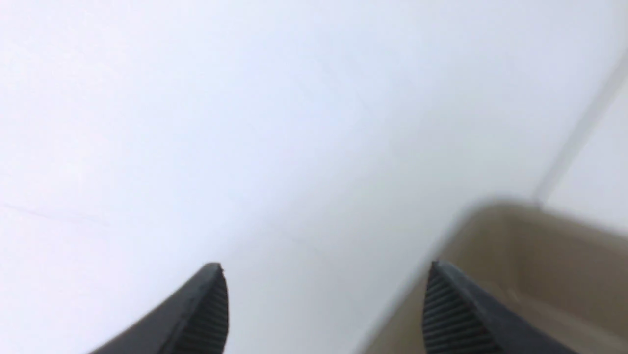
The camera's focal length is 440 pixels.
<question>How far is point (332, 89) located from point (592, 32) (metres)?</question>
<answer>0.391 m</answer>
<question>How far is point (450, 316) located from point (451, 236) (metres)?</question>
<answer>0.302 m</answer>
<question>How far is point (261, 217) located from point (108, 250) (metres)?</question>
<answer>0.081 m</answer>
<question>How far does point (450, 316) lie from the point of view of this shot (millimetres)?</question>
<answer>99 mm</answer>
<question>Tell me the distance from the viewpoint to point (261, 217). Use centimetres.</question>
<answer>25.1 cm</answer>
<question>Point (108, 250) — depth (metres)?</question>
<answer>0.199 m</answer>
